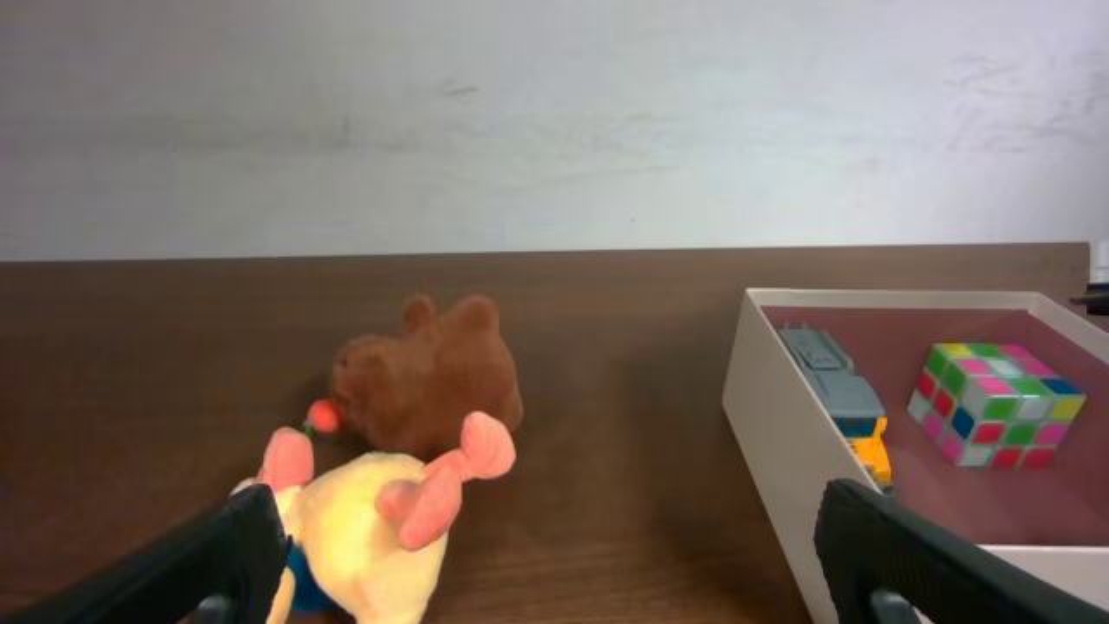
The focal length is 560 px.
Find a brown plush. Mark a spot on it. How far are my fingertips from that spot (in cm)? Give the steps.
Where the fingertips would meet: at (550, 512), depth ≈ 9.5 cm
Brown plush: at (421, 378), depth ≈ 32.3 cm
Forward = object depth - fingertip depth = 32.3 - 9.5 = 22.8 cm
Right of the fingertips ≈ -7.6 cm
Down from the fingertips ≈ 0.4 cm
Straight-line distance = √(forward² + right² + down²) = √(22.8² + (-7.6)² + 0.4²) = 24.0 cm
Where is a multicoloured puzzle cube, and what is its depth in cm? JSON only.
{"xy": [995, 406], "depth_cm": 32.2}
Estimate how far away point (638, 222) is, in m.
0.625
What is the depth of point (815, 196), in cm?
63.1
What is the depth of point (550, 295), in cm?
53.8
